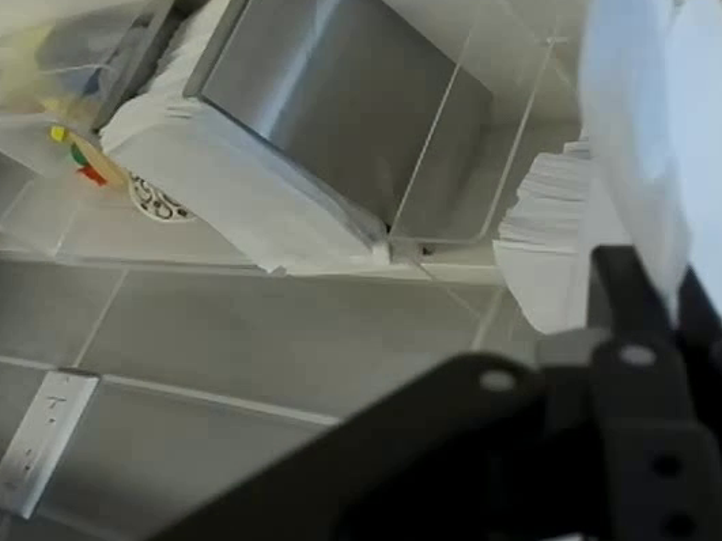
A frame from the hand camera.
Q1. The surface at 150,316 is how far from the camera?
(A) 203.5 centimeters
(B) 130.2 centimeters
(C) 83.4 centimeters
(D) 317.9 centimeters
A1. (C) 83.4 centimeters

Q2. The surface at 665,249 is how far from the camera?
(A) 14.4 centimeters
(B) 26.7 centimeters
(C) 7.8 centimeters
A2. (A) 14.4 centimeters

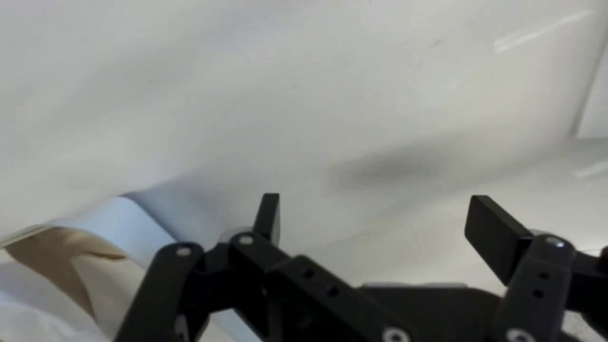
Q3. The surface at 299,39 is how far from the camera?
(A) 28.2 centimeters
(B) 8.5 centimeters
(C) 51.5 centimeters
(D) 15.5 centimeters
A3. (D) 15.5 centimeters

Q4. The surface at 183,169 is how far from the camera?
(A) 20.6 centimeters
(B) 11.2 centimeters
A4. (A) 20.6 centimeters

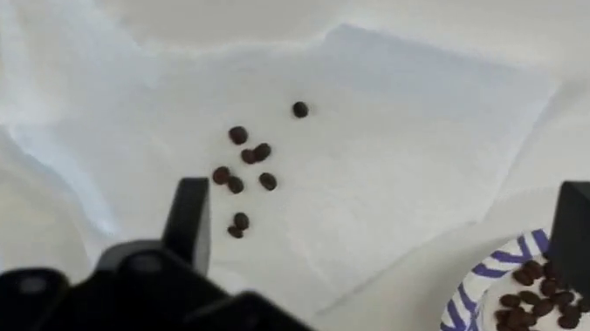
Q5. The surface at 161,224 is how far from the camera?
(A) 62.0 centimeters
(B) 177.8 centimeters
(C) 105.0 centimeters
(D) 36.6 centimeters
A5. (D) 36.6 centimeters

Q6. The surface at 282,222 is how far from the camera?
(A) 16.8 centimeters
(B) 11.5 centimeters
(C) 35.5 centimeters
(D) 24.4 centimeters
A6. (C) 35.5 centimeters

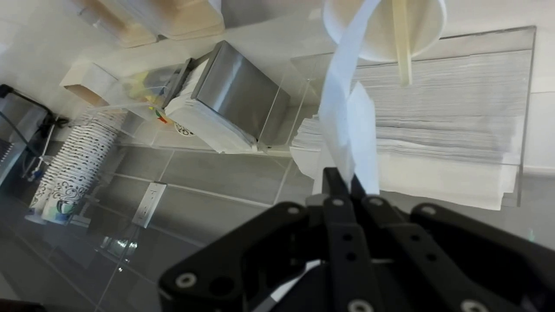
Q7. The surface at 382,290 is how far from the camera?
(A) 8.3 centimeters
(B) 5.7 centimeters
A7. (A) 8.3 centimeters

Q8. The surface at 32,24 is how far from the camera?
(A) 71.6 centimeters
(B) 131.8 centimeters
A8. (A) 71.6 centimeters

